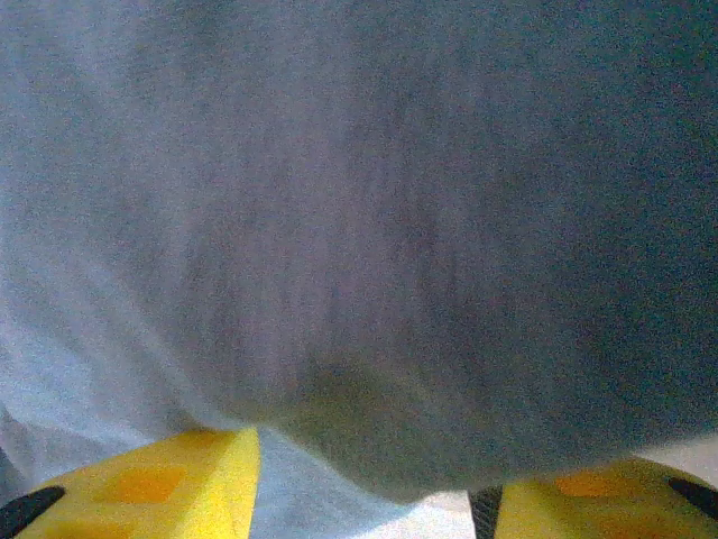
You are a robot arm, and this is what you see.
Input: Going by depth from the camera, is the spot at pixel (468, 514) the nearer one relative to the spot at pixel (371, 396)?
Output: No
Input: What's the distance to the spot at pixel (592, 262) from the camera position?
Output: 0.064 m
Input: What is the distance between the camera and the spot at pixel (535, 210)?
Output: 0.065 m
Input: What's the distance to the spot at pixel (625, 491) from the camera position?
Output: 0.061 m
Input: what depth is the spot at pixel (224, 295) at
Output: 0.083 m
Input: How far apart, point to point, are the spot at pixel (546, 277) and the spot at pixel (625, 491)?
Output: 0.031 m
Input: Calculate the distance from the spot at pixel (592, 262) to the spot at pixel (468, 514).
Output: 0.088 m
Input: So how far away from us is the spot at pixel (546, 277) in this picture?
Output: 0.066 m
